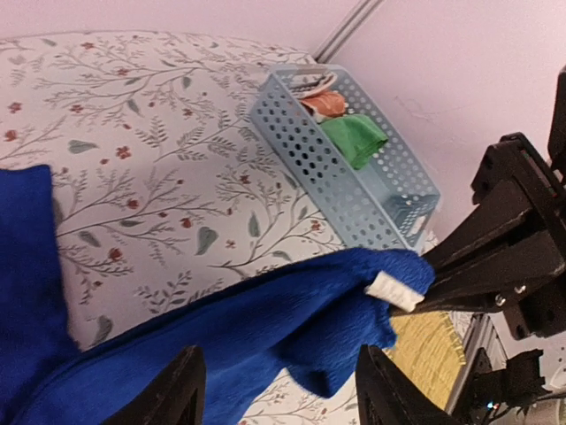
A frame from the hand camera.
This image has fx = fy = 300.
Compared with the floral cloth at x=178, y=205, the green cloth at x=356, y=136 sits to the right in the photo.
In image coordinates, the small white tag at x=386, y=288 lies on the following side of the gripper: right.
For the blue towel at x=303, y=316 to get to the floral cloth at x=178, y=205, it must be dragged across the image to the left.
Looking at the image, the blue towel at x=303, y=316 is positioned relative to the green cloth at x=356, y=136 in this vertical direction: down.
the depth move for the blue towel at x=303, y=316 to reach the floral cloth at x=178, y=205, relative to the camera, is farther
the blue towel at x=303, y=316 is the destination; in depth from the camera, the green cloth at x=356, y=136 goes closer
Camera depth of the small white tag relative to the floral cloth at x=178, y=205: closer.
